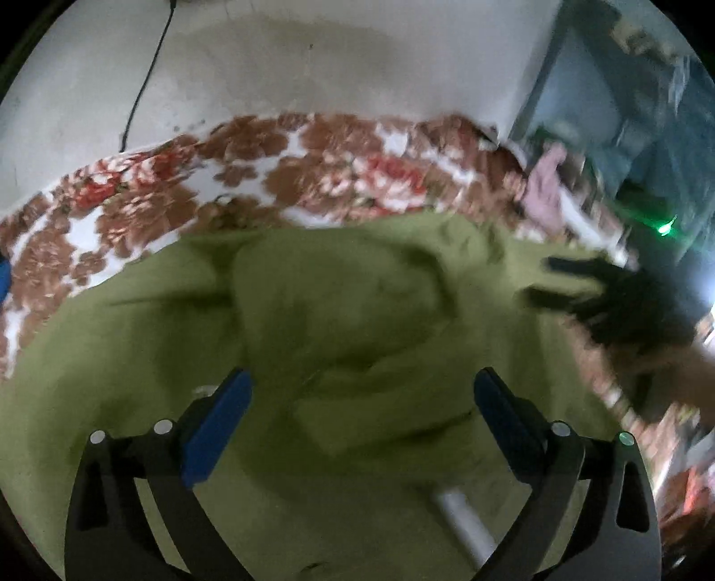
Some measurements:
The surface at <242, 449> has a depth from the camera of 8.4in.
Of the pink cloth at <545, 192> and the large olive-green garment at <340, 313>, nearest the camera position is the large olive-green garment.
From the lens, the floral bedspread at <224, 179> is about 17.8in away.
